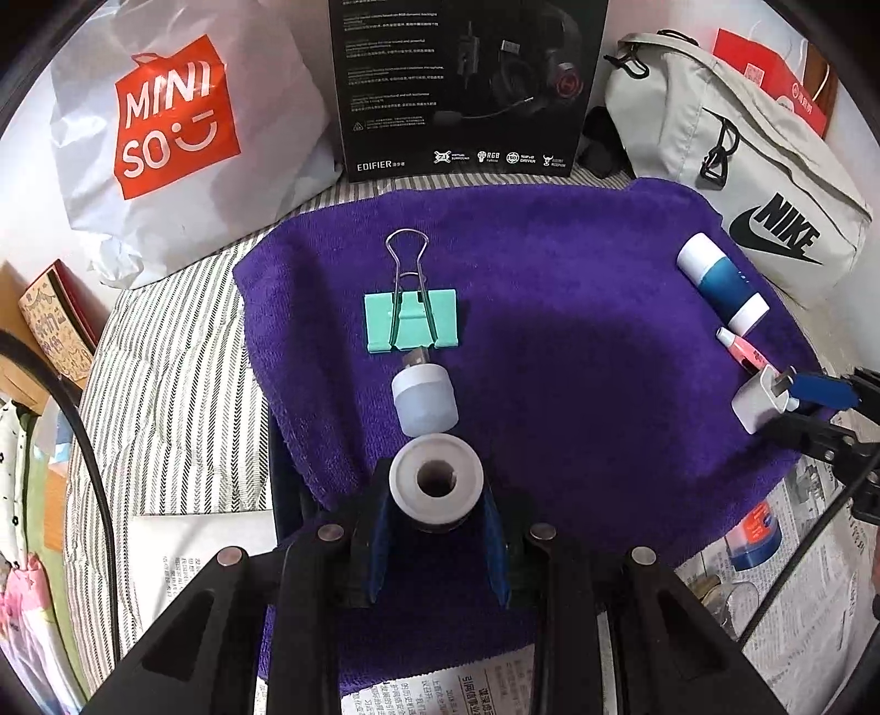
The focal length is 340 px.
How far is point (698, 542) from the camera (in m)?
0.107
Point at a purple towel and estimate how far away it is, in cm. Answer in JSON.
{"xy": [578, 341], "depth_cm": 15.8}
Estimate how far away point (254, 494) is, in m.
0.127
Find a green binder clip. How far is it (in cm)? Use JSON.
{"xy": [411, 322], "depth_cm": 14.9}
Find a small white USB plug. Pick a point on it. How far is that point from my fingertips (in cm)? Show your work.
Where the fingertips would meet: at (434, 470), depth ≈ 13.1 cm
Small white USB plug: at (425, 399), depth ≈ 12.1 cm
Forward = object depth - fingertip depth = 12.1 - 13.1 = -1.0 cm
Right of the fingertips ≈ -0.3 cm
Down from the fingertips ≈ -2.9 cm
Distance = √(forward² + right² + down²) = √((-1.0)² + (-0.3)² + (-2.9)²) = 3.1 cm
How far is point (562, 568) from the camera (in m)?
0.062
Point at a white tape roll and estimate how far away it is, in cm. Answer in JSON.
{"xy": [436, 484], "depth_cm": 10.7}
